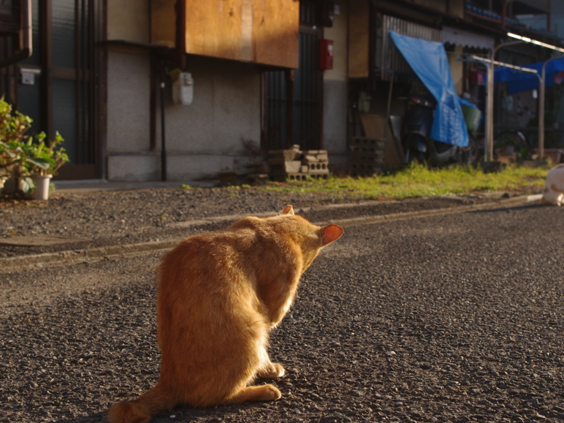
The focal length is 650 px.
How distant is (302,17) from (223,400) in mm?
15120

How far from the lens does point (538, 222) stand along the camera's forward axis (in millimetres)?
9115

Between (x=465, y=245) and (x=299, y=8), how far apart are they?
34.3ft

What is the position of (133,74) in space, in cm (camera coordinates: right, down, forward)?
(-294, -270, 1303)

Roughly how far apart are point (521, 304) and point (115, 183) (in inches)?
373

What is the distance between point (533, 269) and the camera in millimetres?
5868

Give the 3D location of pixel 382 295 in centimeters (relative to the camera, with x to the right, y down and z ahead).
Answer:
(76, 64, 491)

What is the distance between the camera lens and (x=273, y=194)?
1097 cm

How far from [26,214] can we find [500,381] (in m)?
6.84

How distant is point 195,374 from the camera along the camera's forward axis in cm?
262

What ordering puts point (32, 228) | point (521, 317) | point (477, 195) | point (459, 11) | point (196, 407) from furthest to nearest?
point (459, 11), point (477, 195), point (32, 228), point (521, 317), point (196, 407)

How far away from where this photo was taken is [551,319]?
13.8 ft

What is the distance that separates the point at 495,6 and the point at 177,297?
28081mm

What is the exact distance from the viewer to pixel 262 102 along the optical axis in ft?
51.6

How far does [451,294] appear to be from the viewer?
16.2 feet

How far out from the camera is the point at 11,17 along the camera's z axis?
33.2ft

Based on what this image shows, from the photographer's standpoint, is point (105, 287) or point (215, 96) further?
point (215, 96)

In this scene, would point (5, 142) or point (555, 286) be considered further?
point (5, 142)

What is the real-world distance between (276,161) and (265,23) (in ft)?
10.7

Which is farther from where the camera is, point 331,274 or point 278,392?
point 331,274

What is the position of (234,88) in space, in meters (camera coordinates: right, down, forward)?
(-1.10, -2.82, 15.08)

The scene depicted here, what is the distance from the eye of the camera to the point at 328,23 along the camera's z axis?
17149 mm

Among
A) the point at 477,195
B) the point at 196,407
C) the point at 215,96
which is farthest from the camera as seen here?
the point at 215,96
